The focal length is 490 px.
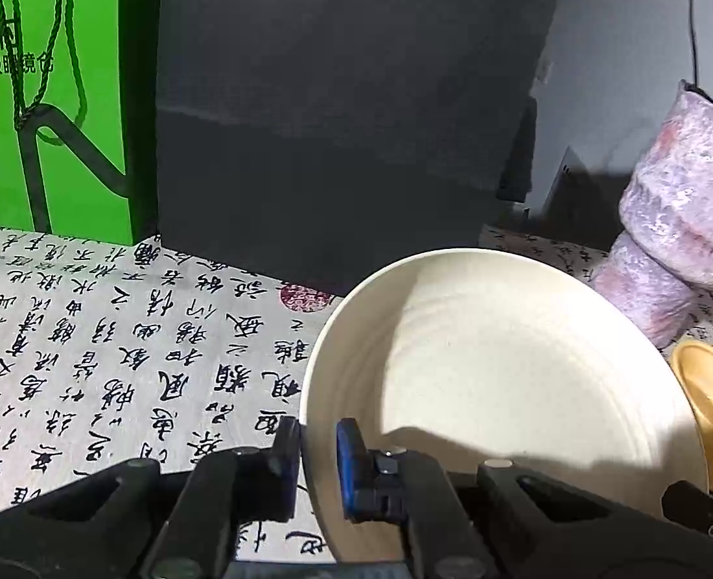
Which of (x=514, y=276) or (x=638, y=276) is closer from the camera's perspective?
(x=514, y=276)

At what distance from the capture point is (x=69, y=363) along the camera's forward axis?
0.301 metres

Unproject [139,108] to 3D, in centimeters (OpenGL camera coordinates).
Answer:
(-17.3, 14.9, -34.6)

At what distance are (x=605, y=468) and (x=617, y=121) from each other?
118.2 centimetres

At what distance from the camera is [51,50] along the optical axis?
0.290m

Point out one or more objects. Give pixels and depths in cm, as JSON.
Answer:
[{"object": "calligraphy-print tablecloth", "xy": [31, 346], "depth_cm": 30.3}, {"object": "green paper bag", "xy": [54, 106], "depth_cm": 32.1}, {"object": "dark grey bag", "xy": [341, 93], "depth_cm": 29.9}, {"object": "cream plate", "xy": [505, 385], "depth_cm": 22.3}]

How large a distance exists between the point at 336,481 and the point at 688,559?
0.387 feet

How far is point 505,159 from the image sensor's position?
11.78 inches

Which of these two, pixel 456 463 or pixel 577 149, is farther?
pixel 577 149

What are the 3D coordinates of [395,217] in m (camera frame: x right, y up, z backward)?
(0.028, 0.052, -0.345)

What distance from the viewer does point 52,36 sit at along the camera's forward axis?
28.2 centimetres

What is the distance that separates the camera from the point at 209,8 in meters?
0.278

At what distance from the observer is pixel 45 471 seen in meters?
0.238

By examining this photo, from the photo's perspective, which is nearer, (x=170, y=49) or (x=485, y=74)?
(x=485, y=74)

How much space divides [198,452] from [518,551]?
25.0 centimetres

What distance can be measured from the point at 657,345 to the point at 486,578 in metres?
0.464

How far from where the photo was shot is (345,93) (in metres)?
0.298

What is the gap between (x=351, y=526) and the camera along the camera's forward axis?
0.471 ft
